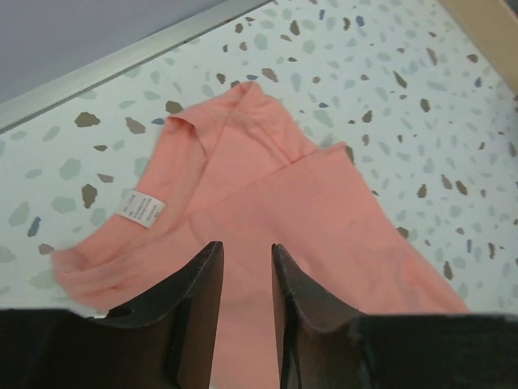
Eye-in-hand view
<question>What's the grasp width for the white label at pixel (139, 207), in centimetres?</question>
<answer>About 3.2cm.</answer>
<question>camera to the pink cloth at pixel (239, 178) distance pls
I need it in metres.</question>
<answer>About 0.305m.</answer>
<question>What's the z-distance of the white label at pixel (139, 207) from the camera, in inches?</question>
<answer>About 10.8in.</answer>
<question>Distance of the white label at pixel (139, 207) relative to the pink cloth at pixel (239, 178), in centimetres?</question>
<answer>About 9.4cm.</answer>
